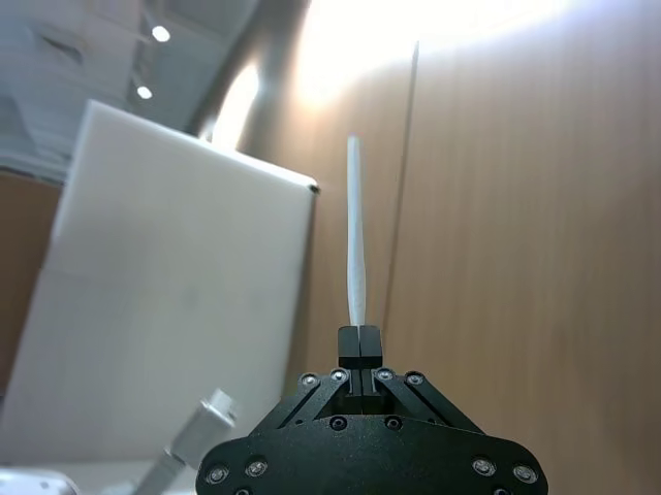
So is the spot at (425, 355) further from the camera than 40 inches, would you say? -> No.
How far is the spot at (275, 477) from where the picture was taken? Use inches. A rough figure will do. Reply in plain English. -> It's roughly 4 inches from the lens.
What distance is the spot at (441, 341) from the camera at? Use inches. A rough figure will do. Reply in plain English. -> I'd estimate 21 inches.
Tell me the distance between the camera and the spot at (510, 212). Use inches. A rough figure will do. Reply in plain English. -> The depth is 19 inches.
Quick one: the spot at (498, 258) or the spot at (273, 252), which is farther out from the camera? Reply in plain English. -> The spot at (273, 252) is the more distant one.
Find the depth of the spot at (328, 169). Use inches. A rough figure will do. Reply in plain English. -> Approximately 33 inches.
